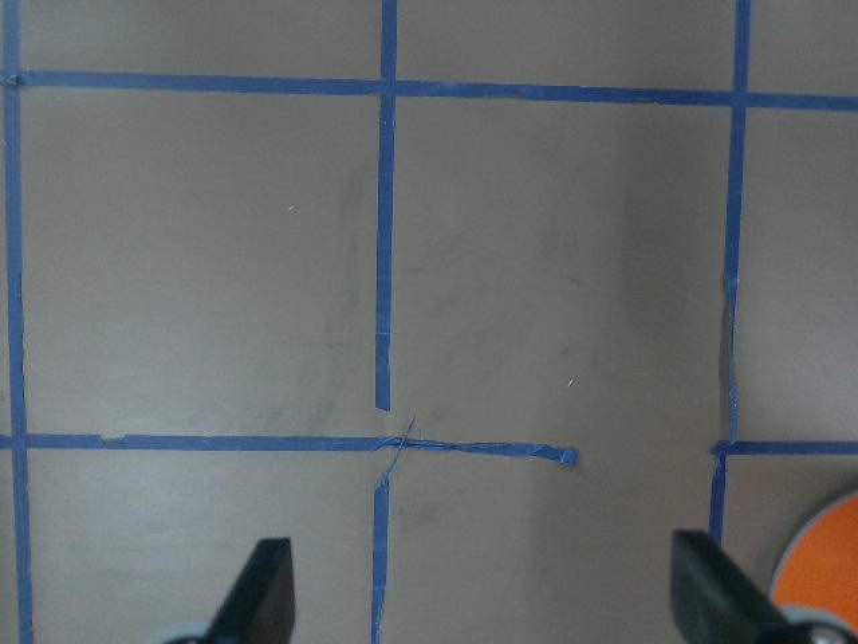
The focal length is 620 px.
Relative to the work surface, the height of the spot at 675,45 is 0 mm.
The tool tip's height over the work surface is 265 mm.
